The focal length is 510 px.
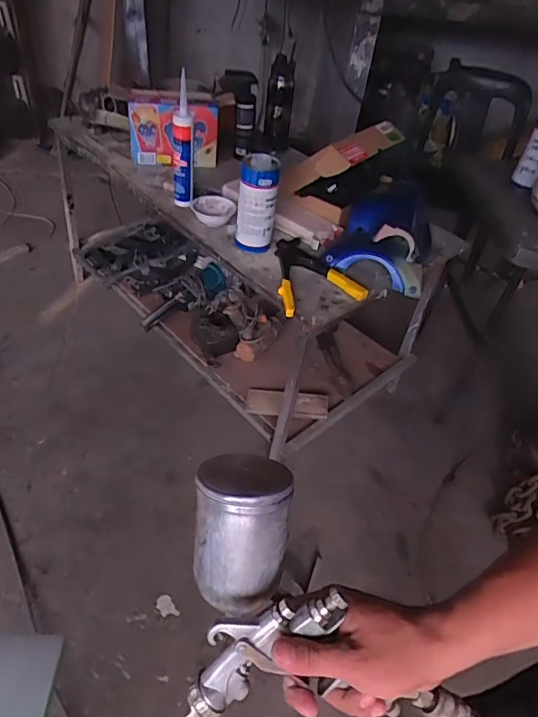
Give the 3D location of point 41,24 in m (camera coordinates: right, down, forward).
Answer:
(-1.032, -1.514, 2.330)

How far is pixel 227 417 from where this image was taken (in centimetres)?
159.9

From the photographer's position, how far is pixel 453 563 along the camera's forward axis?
50.47 inches

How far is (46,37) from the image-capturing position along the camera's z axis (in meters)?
2.37

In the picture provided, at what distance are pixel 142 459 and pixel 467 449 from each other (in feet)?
3.32

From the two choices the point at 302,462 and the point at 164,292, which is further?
the point at 164,292

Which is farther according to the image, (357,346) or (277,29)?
(277,29)

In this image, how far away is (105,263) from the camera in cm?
177.5

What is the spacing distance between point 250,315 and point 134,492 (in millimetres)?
609

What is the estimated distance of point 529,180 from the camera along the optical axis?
4.726 feet

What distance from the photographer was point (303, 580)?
4.085ft

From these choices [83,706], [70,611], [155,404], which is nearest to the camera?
[83,706]

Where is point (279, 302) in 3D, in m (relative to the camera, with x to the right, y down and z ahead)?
(0.023, -0.119, 1.091)

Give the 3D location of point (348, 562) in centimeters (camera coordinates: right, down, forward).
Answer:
(20.2, 51.9, 130.2)

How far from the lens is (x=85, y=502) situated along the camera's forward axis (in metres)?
1.36

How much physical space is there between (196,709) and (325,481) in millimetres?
1063

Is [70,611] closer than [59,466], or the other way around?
[70,611]

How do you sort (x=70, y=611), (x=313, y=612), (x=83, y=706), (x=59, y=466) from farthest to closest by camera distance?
1. (x=59, y=466)
2. (x=70, y=611)
3. (x=83, y=706)
4. (x=313, y=612)

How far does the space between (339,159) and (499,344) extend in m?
0.84

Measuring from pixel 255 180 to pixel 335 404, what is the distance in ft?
2.19

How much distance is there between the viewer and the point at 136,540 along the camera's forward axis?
1.28 meters

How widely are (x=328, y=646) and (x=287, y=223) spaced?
1040mm

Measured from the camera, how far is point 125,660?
3.578 ft
